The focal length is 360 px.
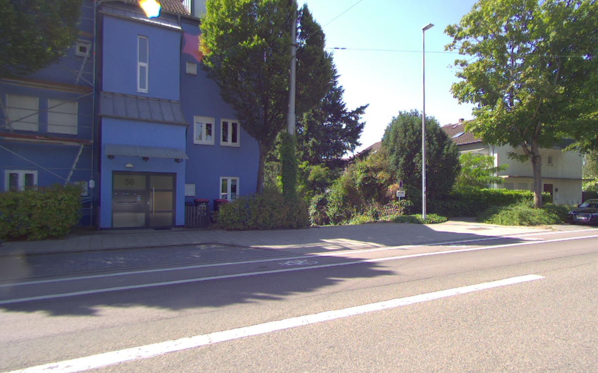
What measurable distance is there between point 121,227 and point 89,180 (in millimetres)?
3281

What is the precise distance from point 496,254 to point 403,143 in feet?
47.6

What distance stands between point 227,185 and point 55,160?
9000 millimetres

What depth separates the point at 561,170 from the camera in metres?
36.3

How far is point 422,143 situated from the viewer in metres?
19.3

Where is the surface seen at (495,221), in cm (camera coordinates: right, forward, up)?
(1036, 1878, -178)

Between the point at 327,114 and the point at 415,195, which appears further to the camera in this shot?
the point at 327,114

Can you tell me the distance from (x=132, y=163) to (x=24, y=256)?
534 cm

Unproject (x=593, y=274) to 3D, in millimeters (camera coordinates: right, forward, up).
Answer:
(5146, 6163, -1480)

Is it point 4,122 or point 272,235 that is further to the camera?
point 4,122

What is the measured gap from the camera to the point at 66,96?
1480 cm

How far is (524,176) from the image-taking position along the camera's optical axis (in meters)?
34.4

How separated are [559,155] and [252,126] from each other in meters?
35.1

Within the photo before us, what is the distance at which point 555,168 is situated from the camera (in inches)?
1416

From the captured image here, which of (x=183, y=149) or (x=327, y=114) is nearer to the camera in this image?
(x=183, y=149)

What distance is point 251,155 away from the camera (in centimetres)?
1842

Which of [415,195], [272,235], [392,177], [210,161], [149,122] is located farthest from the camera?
[392,177]

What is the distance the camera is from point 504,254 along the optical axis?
8.44 m

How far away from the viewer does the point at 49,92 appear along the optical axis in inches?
573

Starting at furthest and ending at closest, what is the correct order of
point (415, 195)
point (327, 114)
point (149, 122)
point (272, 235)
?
1. point (327, 114)
2. point (415, 195)
3. point (149, 122)
4. point (272, 235)

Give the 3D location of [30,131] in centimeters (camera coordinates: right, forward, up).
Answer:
(-1020, 1427, 202)

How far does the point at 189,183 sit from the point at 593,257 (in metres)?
14.9

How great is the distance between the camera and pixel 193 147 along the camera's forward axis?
17.1 metres
